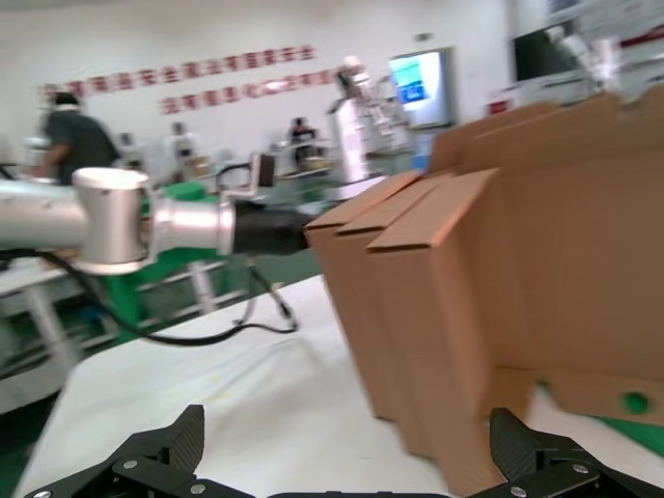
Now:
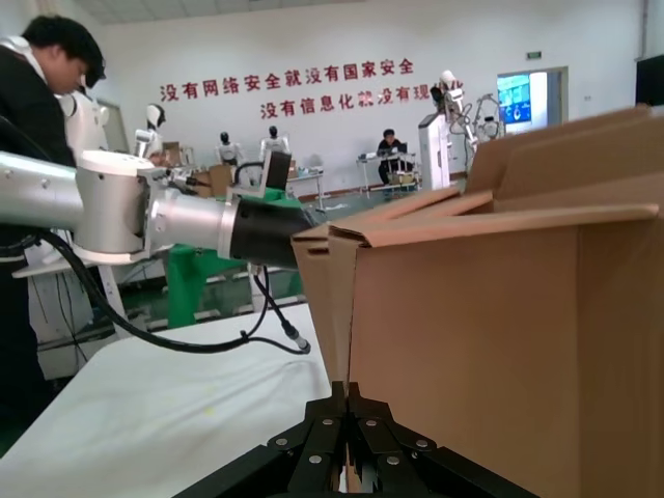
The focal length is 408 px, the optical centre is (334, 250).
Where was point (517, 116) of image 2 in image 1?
[411, 95]
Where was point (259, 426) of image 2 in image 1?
[275, 397]
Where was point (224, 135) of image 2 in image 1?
[126, 135]
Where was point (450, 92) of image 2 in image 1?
[354, 77]
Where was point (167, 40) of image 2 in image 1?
[40, 34]
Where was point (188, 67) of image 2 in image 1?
[69, 61]
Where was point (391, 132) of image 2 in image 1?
[302, 119]
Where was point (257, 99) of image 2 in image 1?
[155, 94]
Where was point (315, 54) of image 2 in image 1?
[213, 43]
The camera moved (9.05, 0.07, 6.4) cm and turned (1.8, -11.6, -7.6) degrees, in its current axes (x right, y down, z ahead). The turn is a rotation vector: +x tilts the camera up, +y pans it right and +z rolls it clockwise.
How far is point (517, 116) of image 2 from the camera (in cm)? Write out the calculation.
Same point in image 1: (411, 95)
Lens distortion: small
Without the rotation = (411, 95) rotated by (-1.8, 11.6, 7.6) degrees = (520, 118)
Parallax in x = 520 − 517 = 3 px, too small to triangulate
Depth ≈ 445.9 cm
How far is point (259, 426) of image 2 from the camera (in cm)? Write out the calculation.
Same point in image 1: (275, 397)
Lens distortion: small
Without the rotation = (275, 397) rotated by (-1.8, 11.6, 7.6) degrees = (338, 406)
Parallax in x = 338 − 259 = 79 px
Pixels from centre = 338 − 334 = 4 px
Depth = (focal length × move right − pixels from centre × move ahead) ÷ parallax = (408 × 9.05 − 4 × 6.4) ÷ 79 = (3692.4 − 25.6) ÷ 79 = 3666.8 ÷ 79 = 46.4 cm
